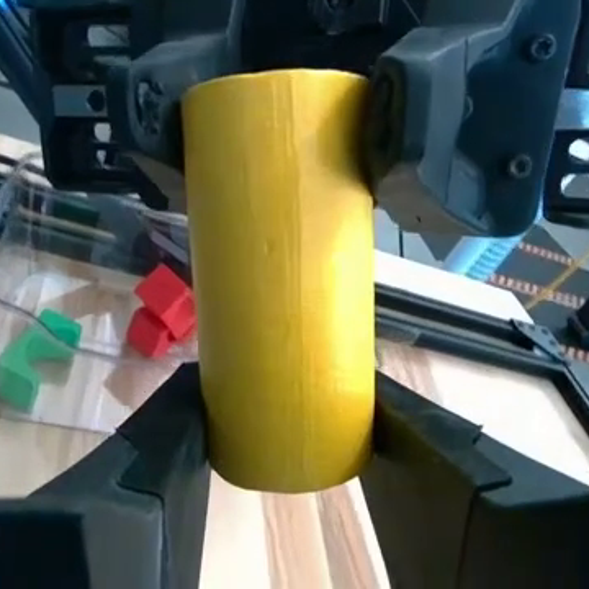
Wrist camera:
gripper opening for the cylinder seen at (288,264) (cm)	2.8
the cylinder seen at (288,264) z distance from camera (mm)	75
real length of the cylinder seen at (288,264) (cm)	6.1
